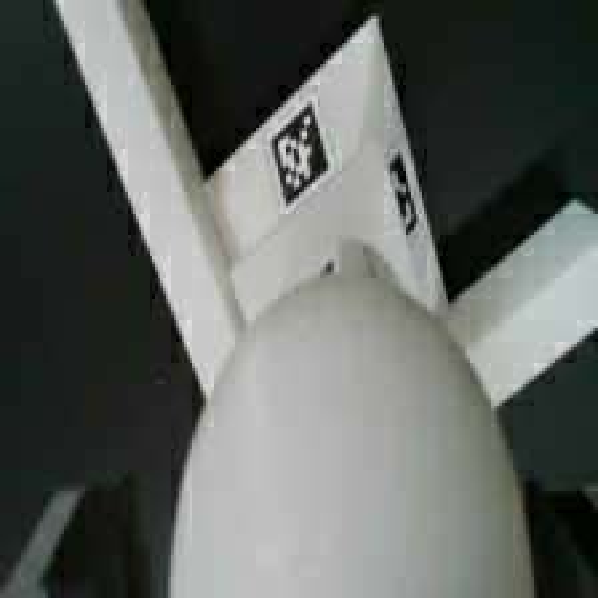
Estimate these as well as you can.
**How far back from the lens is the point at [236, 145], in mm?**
196

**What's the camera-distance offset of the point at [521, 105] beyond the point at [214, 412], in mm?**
126

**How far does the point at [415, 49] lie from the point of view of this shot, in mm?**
188

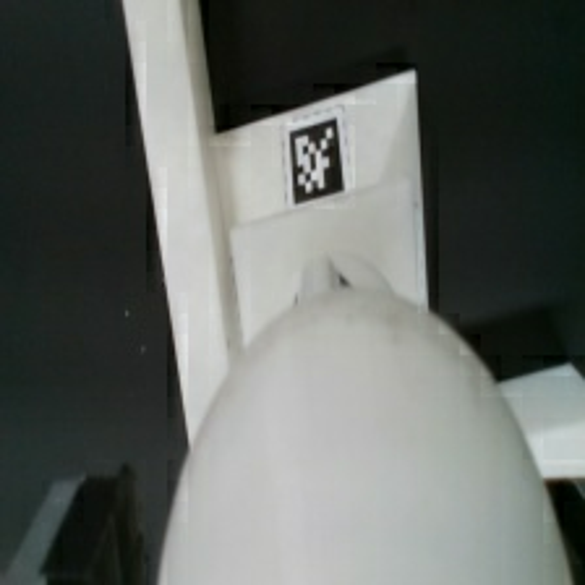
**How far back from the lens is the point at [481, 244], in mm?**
188

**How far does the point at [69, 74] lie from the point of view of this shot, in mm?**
183

